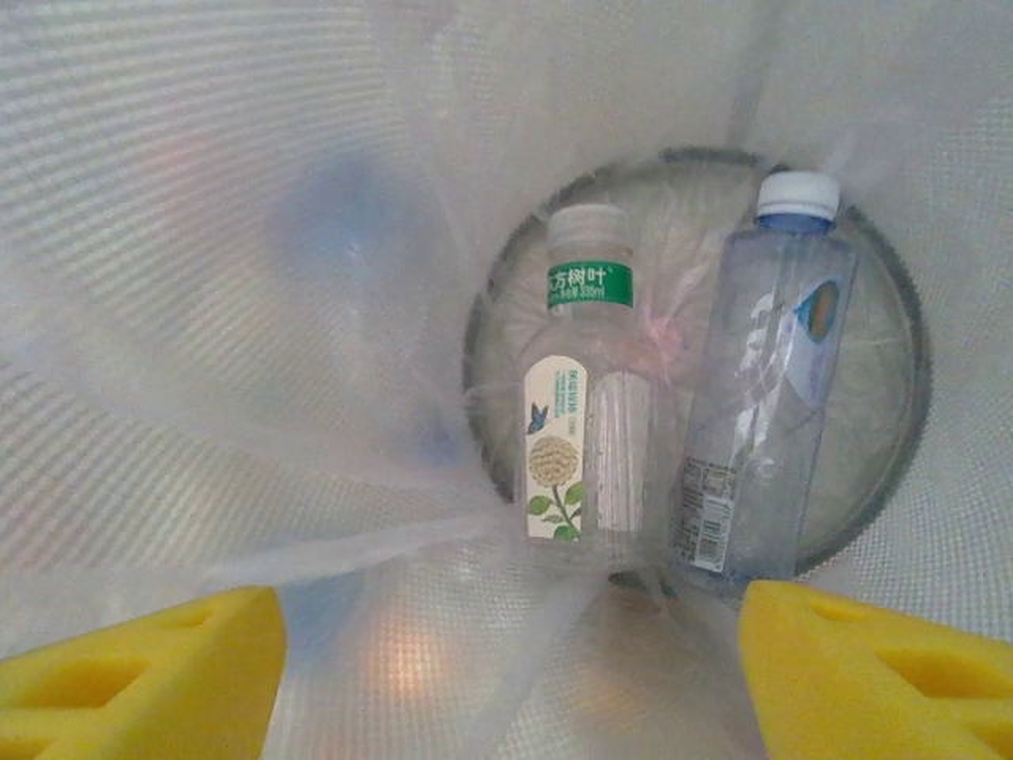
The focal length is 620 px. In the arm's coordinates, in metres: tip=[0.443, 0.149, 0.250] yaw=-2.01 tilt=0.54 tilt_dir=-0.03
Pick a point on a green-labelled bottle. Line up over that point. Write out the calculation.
Green-labelled bottle: pixel (584, 412)
Spot straight below the gripper: (602, 478)
Gap right in the picture ≈ -0.007 m
Gap up in the picture ≈ 0.027 m
Picture right, in the arm's axes = (cos(yaw), sin(yaw)) = (cos(-2.01), sin(-2.01)) = (-0.425, -0.905)
Picture up, in the arm's axes = (-sin(yaw), cos(yaw)) = (0.905, -0.425)
Move = gap right * picture right + gap up * picture up = -0.007 * (-0.425, -0.905) + 0.027 * (0.905, -0.425) = (0.027, -0.005) m
Target = tip + move = (0.443, 0.149) + (0.027, -0.005) = (0.470, 0.144) m
Length of the move = sqrt(0.027^2 + (-0.005)^2) = 0.027 m
Lined up already (within 0.02 m)? 0.027 >= 0.02, so no
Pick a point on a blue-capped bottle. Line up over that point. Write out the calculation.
Blue-capped bottle: pixel (768, 412)
Spot straight below the gripper: (602, 478)
Gap right in the picture ≈ 0.068 m
Gap up in the picture ≈ 0.027 m
Picture right, in the arm's axes = (cos(yaw), sin(yaw)) = (cos(-2.01), sin(-2.01)) = (-0.425, -0.905)
Picture up, in the arm's axes = (-sin(yaw), cos(yaw)) = (0.905, -0.425)
Move = gap right * picture right + gap up * picture up = 0.068 * (-0.425, -0.905) + 0.027 * (0.905, -0.425) = (-0.004, -0.073) m
Target = tip + move = (0.443, 0.149) + (-0.004, -0.073) = (0.439, 0.076) m
Length of the move = sqrt((-0.004)^2 + (-0.073)^2) = 0.073 m
Lined up already (within 0.02 m)? 0.073 >= 0.02, so no
